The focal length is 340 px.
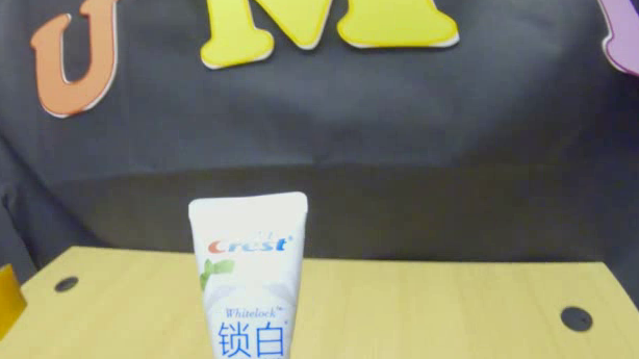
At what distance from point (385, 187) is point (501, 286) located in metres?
0.254

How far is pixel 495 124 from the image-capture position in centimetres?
40.1

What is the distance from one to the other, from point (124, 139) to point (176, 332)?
39.7 centimetres

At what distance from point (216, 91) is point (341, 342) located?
1.443ft

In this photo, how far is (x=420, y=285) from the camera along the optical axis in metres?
0.474

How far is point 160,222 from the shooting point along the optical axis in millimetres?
563

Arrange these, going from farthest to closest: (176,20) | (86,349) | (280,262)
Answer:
(176,20) > (86,349) > (280,262)

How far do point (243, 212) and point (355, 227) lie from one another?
15.02 inches

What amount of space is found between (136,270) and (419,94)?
1.960 feet

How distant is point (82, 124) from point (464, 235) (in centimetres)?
72.6

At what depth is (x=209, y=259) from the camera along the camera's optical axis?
0.114 meters

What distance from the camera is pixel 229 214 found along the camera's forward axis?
12.2 cm

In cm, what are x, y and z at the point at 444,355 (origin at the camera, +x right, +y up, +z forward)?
(15.8, -22.1, 32.3)

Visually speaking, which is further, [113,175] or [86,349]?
[113,175]

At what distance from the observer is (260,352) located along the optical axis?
99 mm

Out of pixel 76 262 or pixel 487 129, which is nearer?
pixel 487 129

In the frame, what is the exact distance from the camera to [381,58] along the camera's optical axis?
41.9 centimetres

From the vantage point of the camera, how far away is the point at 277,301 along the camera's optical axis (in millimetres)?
108

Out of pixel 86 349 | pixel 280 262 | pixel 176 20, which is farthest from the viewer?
pixel 176 20

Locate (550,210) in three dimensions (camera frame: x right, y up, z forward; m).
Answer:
(0.347, -0.029, 0.414)

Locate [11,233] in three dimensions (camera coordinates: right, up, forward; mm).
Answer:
(-889, -123, 662)

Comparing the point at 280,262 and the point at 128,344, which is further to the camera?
the point at 128,344

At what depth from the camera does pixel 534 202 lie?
1.370 feet
